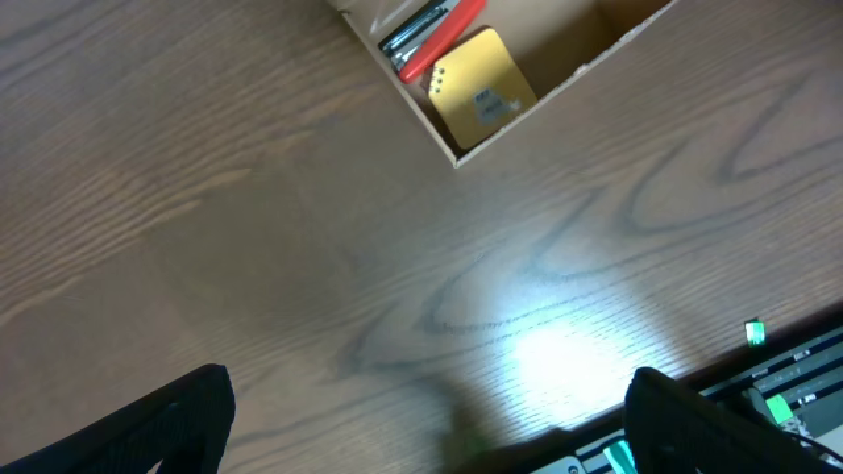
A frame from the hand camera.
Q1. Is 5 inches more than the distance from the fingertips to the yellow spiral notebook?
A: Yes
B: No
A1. B: No

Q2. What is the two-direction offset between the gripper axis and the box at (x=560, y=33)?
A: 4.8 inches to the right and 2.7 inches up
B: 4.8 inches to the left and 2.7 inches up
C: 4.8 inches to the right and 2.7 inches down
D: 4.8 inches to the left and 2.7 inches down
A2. A: 4.8 inches to the right and 2.7 inches up

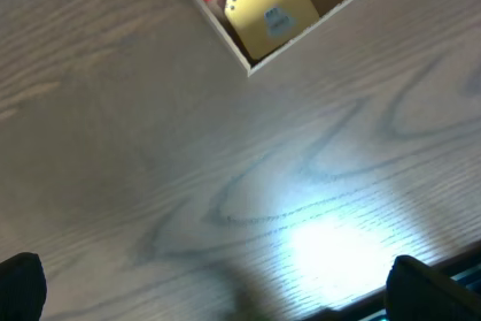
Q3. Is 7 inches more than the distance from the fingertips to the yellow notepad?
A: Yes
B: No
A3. B: No

